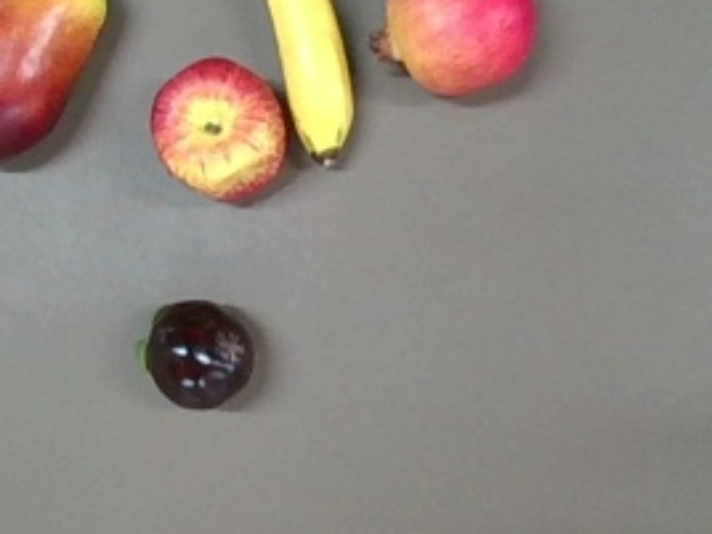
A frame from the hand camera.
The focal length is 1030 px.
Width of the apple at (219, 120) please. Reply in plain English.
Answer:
Side to side, the width of the apple at (219, 120) is about 7.2 cm.
